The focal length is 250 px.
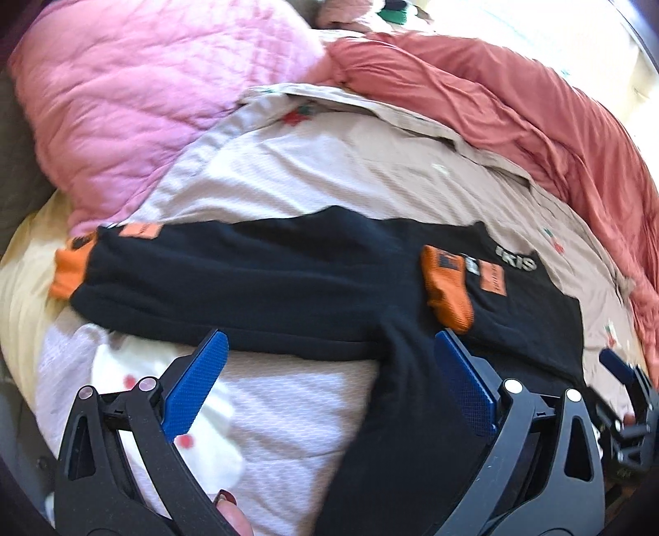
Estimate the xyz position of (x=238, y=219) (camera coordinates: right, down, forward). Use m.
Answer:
(-0.089, -0.043, 0.238)

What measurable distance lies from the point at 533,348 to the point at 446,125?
440 millimetres

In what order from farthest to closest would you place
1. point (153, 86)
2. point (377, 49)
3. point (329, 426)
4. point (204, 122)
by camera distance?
1. point (377, 49)
2. point (204, 122)
3. point (153, 86)
4. point (329, 426)

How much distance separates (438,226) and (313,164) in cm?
17.8

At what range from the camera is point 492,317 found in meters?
0.229

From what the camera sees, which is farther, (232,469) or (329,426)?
(329,426)

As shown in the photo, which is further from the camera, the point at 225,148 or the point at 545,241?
the point at 545,241

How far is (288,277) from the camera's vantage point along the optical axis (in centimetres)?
20.4

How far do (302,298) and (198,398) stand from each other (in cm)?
12.6

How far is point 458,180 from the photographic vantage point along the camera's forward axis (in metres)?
0.382

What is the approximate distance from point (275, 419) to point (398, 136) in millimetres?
454

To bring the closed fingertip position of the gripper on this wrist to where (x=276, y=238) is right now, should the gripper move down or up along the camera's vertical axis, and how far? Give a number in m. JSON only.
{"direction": "up", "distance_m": 0.057}

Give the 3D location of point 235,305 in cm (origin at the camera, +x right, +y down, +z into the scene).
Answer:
(-6.9, 3.1, 17.9)

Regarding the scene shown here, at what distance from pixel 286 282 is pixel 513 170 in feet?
1.798

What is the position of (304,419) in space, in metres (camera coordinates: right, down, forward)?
(-0.017, 0.110, 0.155)

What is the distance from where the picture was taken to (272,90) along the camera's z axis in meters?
0.330

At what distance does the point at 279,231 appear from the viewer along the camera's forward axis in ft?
0.761

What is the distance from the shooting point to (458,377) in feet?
0.264

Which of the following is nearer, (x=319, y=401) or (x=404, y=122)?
(x=319, y=401)

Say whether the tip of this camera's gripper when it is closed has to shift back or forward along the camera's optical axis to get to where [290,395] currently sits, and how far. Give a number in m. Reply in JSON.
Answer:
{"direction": "forward", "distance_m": 0.033}

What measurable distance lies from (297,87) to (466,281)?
378mm

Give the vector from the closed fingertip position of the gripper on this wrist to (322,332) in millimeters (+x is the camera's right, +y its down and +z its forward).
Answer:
(-4, 17, 56)

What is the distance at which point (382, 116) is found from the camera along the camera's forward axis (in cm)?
38.4

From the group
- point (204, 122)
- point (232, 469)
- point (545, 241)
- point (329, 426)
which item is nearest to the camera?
point (232, 469)

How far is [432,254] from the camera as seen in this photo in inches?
9.83

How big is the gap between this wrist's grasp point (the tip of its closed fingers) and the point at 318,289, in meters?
0.075

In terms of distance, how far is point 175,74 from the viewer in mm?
231
